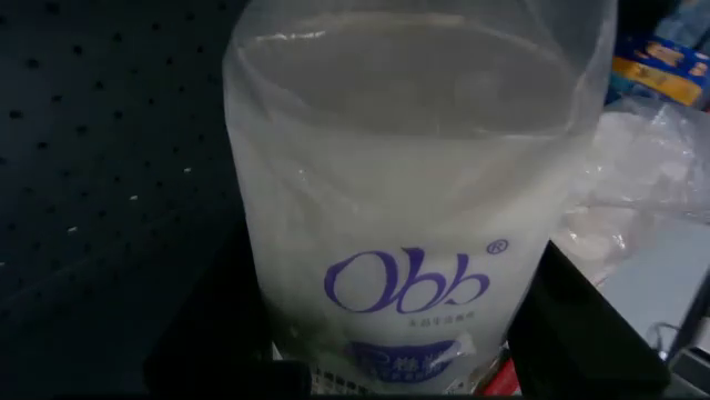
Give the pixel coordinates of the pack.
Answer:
(411, 167)

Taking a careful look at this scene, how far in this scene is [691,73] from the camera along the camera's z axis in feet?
1.791

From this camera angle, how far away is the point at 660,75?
54.0 centimetres

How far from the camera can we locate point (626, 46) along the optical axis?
1.945 feet
